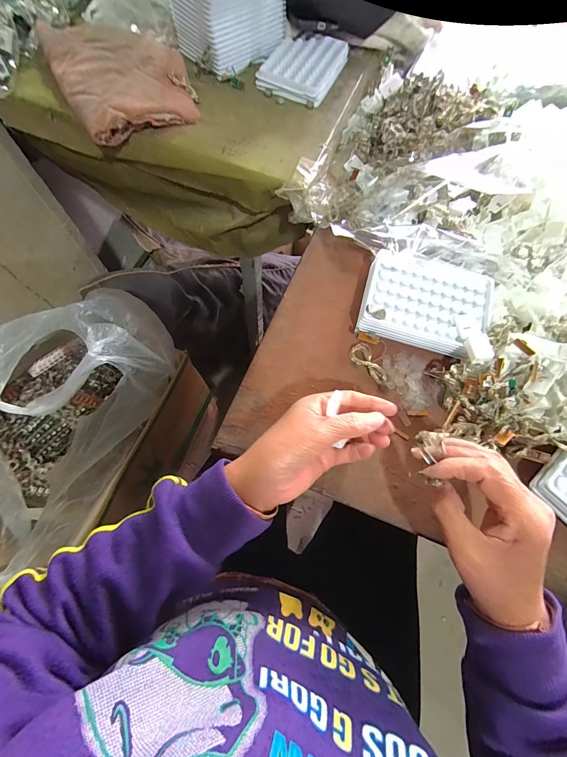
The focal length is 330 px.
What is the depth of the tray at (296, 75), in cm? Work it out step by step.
Edges: (269, 55), (338, 78)
True size ~ 10.1 cm
Size in the image = sqrt((338 - 269)**2 + (78 - 55)**2) = 73 px
Depth = focal length * true size / size in the image = 330 * 10.1 / 73 = 45.7 cm
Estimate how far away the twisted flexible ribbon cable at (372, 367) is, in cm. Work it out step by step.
Edges: (355, 344), (384, 387)
True size ~ 5.5 cm
Size in the image = sqrt((384 - 355)**2 + (387 - 344)**2) = 52 px
Depth = focal length * true size / size in the image = 330 * 5.5 / 52 = 34.9 cm
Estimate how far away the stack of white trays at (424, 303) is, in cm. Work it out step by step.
Edges: (364, 288), (489, 320)
True size ~ 14.2 cm
Size in the image = sqrt((489 - 364)**2 + (320 - 288)**2) = 129 px
Depth = focal length * true size / size in the image = 330 * 14.2 / 129 = 36.3 cm
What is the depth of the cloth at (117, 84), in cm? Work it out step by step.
Edges: (36, 23), (198, 119)
True size ~ 24.1 cm
Size in the image = sqrt((198 - 36)**2 + (119 - 23)**2) = 188 px
Depth = focal length * true size / size in the image = 330 * 24.1 / 188 = 42.3 cm
